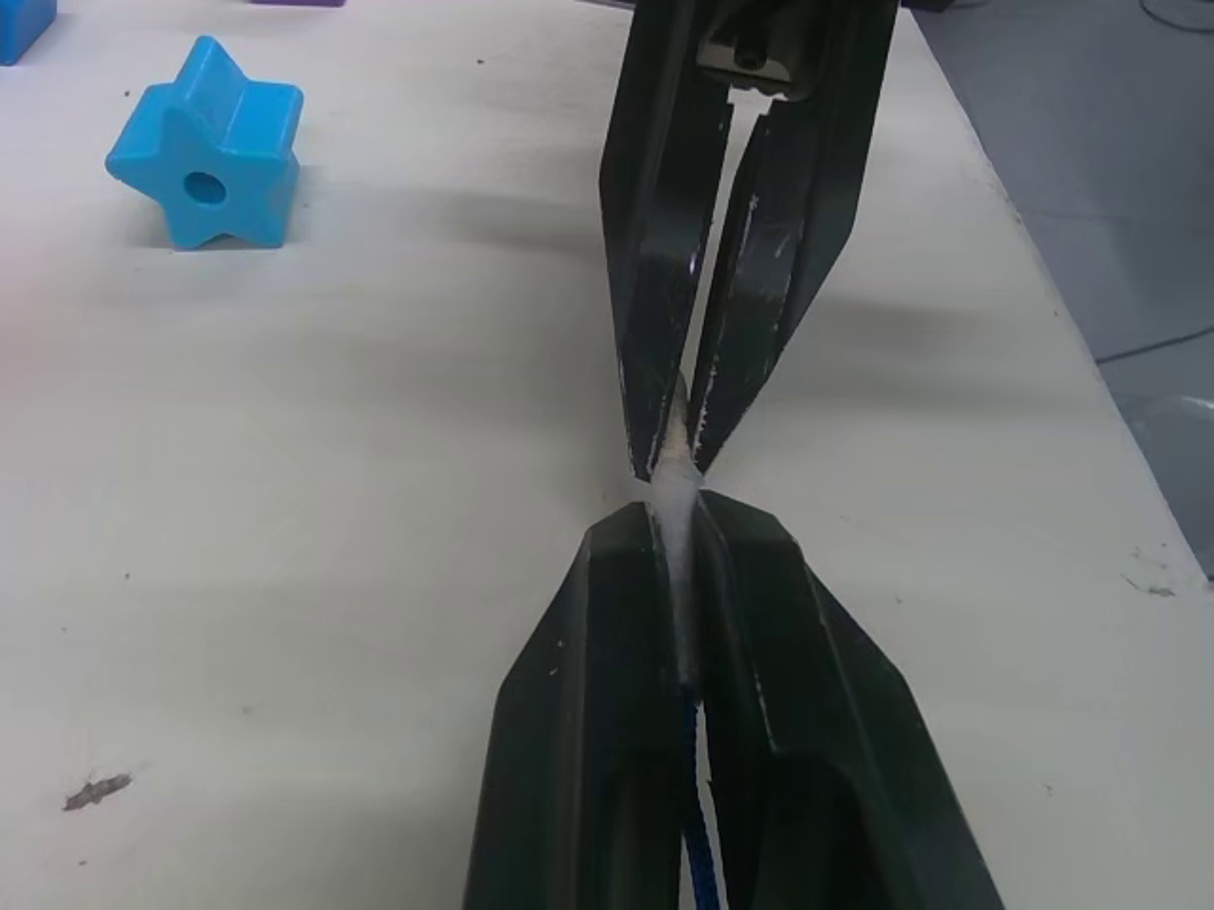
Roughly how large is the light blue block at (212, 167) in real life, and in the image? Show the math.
Physical span ≈ 3.9 cm
Edge pixels: (170, 240), (264, 81)
Span in pixels = √((264 - 170)² + (240 - 81)²) = 185 px
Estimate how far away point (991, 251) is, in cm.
17.5
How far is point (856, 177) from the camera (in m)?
0.10
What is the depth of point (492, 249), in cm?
16.1
